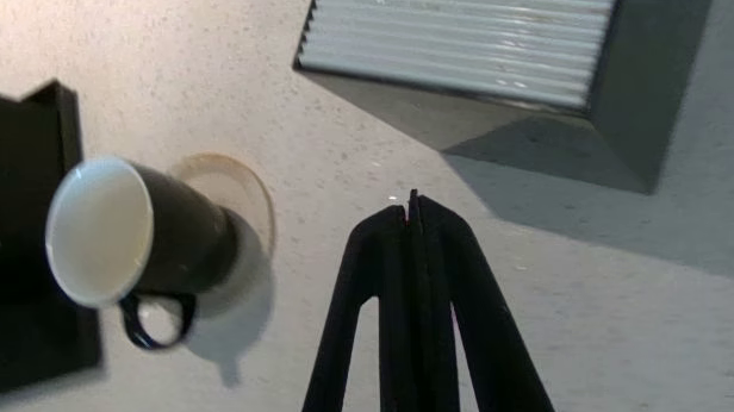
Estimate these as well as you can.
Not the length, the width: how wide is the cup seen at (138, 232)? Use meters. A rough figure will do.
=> Just about 0.11m.
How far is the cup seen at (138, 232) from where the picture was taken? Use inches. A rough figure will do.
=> It's 19in away.
